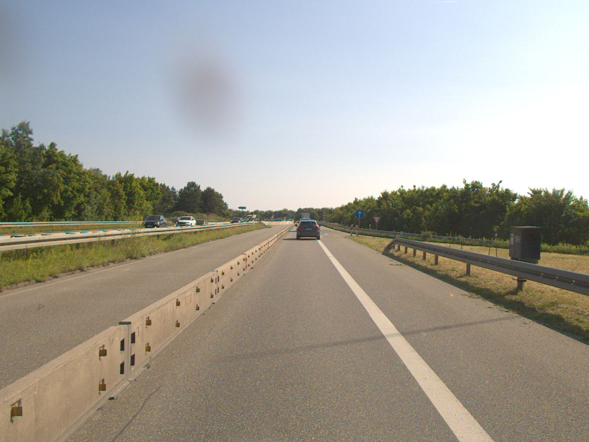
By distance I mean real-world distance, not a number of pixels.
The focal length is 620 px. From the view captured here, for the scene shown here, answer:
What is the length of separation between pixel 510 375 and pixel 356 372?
1.54 metres

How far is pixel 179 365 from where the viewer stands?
6439mm

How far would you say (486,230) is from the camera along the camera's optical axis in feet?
203

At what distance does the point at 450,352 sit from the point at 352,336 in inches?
54.2

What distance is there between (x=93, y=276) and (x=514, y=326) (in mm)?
11547

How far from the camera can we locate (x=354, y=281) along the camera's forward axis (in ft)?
50.6

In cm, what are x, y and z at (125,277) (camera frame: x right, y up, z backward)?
(-436, -139, -1611)

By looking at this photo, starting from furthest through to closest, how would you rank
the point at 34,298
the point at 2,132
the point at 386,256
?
the point at 2,132
the point at 386,256
the point at 34,298

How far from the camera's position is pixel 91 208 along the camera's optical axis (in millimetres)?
77149

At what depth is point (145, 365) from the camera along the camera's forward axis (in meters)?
6.25

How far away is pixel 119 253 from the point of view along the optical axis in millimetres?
22335

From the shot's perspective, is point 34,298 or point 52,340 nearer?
point 52,340

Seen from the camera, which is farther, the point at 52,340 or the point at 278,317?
the point at 278,317

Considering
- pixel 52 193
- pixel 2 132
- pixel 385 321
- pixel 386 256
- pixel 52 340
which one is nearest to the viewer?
pixel 52 340

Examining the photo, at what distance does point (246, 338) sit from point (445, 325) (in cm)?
303

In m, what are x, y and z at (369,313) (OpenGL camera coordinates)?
(1.23, -1.45, -10.08)

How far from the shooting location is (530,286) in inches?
538

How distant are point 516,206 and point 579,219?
6010 mm

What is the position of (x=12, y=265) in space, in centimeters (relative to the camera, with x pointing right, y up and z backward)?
(-654, -99, -1462)

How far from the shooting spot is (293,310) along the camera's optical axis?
34.3ft

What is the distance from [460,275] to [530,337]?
8.31 metres

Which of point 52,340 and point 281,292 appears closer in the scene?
point 52,340

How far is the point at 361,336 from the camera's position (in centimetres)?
813
